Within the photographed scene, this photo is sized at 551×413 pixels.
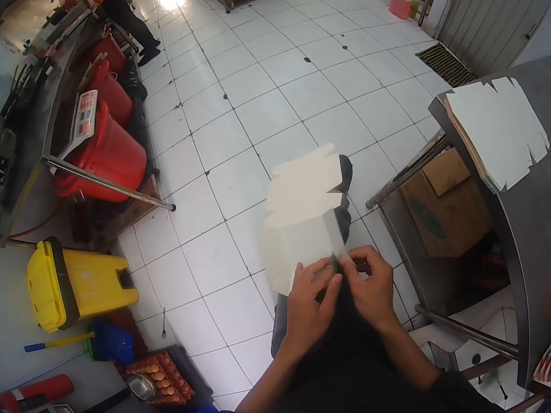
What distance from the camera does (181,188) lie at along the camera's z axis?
1.232 m

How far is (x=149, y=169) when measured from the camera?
1.150 metres

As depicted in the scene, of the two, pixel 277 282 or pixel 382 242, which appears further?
pixel 382 242

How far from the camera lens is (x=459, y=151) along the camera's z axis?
27.8cm

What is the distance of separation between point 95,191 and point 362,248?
1327 millimetres

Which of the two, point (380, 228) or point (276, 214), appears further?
point (380, 228)

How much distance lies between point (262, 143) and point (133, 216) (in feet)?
2.780

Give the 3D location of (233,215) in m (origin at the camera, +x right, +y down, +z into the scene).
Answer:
(-0.211, 0.046, 1.143)

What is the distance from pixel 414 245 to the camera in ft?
2.734

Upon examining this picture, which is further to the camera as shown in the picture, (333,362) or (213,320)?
(213,320)

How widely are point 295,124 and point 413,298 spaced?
1110 mm

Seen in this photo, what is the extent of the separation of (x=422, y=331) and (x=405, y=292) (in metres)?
0.233

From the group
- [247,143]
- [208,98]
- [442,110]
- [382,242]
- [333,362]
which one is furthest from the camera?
[208,98]

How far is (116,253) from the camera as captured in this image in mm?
1239

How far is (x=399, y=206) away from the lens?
0.860 meters

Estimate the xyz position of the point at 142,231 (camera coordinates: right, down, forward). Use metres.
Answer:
(-0.809, 0.153, 1.214)

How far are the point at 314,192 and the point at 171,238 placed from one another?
3.371 feet

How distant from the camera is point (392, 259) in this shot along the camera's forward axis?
958mm

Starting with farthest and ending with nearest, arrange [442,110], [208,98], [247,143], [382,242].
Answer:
[208,98]
[247,143]
[382,242]
[442,110]

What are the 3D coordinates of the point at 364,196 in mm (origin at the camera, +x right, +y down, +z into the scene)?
(438, -49, 1059)

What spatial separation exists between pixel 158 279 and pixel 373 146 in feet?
4.660

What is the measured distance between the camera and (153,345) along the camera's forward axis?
1066 millimetres

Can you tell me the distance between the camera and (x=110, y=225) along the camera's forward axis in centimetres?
109.2
